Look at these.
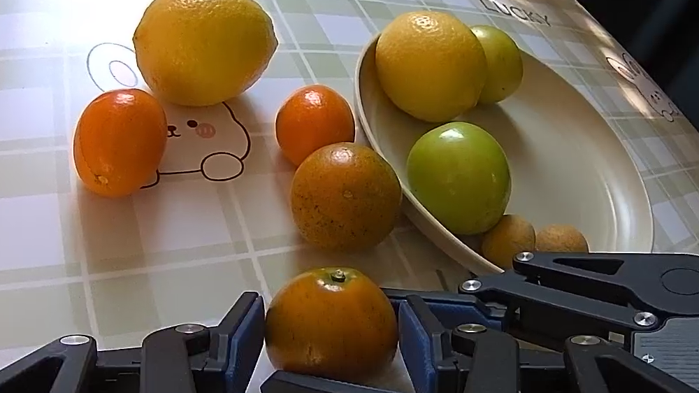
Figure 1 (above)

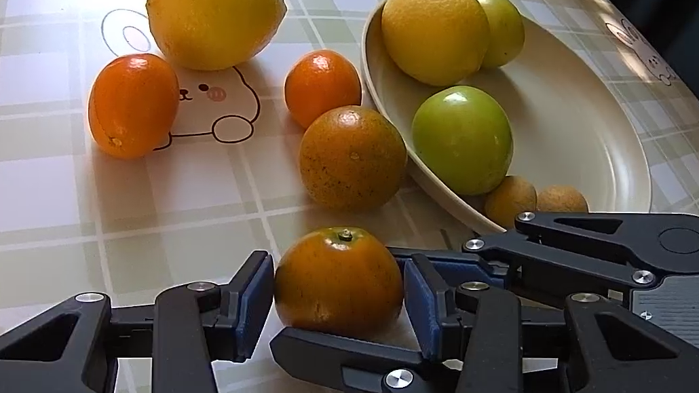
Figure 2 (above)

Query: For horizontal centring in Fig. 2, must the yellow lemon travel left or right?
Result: Right
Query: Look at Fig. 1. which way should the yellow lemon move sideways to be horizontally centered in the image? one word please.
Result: Right
